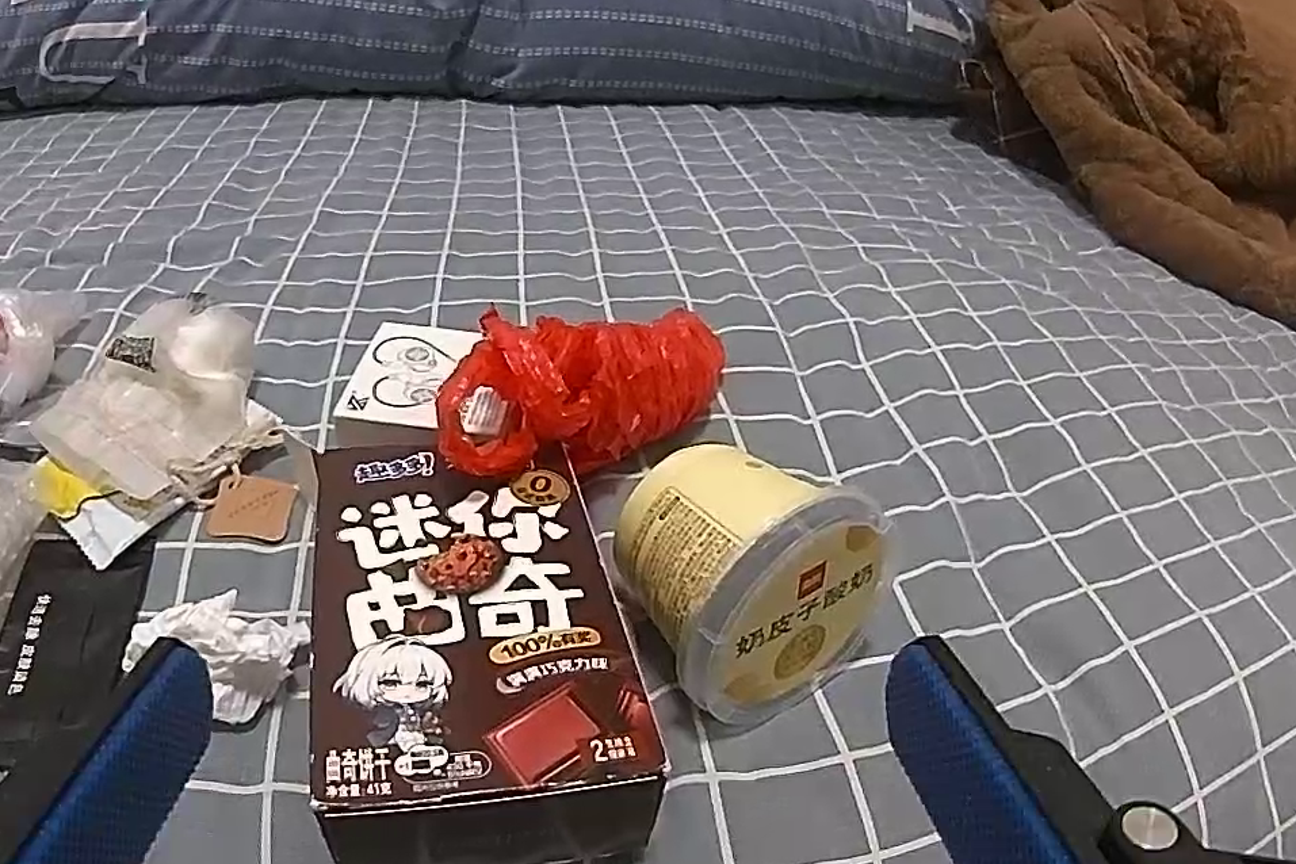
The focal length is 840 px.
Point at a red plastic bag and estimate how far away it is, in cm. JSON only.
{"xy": [601, 389], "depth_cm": 32.1}
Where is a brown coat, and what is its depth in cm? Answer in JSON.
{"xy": [1226, 169], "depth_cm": 59.3}
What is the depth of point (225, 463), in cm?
33.9
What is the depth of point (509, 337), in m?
0.299
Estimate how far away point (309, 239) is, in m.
0.549
